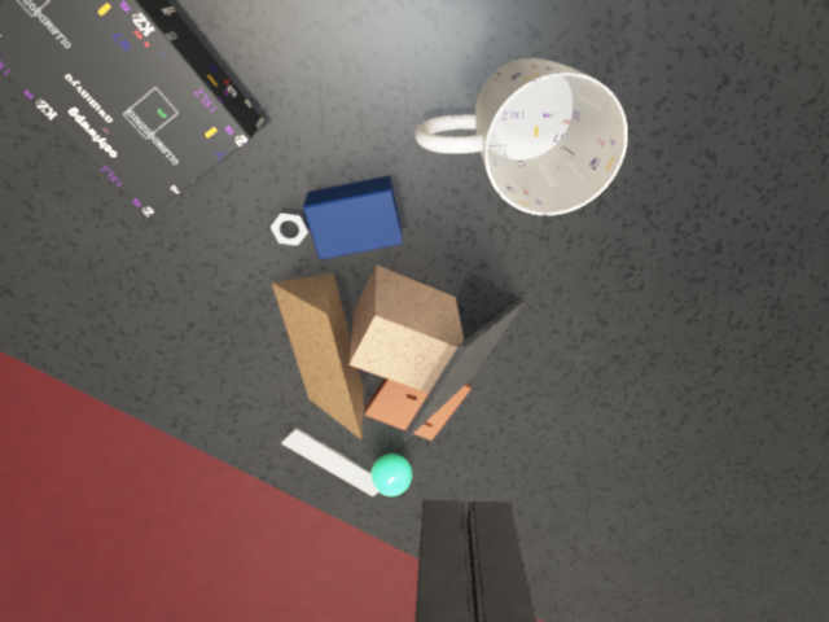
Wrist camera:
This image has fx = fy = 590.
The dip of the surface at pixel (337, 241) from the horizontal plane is 0°.
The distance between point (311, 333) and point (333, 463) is 19.2 centimetres.
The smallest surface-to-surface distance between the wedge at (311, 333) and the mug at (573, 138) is 14.6 centimetres.
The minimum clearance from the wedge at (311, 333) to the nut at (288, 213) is 3.7 centimetres.
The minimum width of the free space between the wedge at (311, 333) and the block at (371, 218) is 3.0 centimetres.
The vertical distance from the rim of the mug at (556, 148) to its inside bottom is 9.6 centimetres.
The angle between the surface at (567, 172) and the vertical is 4°.
